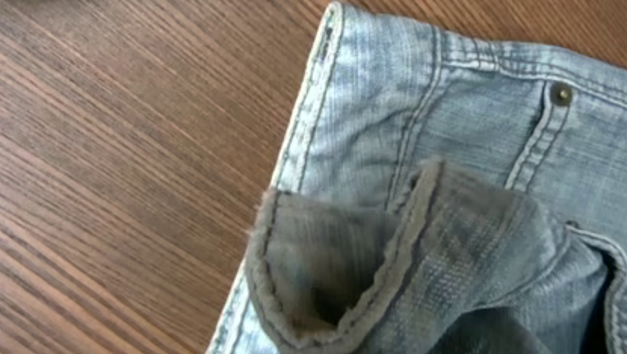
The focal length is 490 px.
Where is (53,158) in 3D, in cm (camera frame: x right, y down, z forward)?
(-8.7, -0.6, 17.5)

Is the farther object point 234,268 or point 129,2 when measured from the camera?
point 234,268

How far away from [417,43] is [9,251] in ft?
0.527

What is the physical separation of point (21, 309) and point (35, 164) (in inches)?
2.08

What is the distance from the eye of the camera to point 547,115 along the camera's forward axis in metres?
0.187

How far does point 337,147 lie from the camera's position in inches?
7.23

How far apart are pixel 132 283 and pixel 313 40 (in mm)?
110

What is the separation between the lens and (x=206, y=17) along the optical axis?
17.1cm

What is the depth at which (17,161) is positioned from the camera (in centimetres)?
17.4

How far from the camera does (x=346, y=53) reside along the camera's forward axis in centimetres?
17.7

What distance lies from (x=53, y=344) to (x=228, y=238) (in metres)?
0.073

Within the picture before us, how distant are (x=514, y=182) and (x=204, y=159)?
0.400 ft

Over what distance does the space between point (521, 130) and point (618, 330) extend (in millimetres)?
102

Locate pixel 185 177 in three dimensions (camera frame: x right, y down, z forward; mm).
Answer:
(-45, 0, 181)

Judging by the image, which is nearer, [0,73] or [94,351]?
[0,73]

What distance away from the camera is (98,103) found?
0.567 ft

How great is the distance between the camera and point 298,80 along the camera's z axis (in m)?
0.179

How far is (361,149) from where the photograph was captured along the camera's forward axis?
0.185 m

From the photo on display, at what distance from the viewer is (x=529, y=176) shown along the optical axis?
0.194 m

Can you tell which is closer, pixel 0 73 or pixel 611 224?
pixel 0 73

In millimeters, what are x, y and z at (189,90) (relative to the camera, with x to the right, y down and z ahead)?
(-42, -30, 175)
